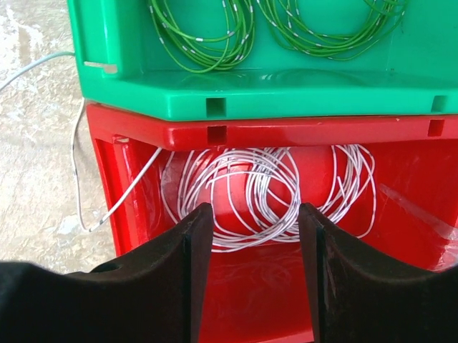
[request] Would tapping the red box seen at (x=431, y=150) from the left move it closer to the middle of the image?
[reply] no
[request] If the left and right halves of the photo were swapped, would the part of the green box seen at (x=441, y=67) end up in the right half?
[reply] no
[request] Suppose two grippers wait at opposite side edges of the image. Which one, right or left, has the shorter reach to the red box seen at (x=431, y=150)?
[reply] right
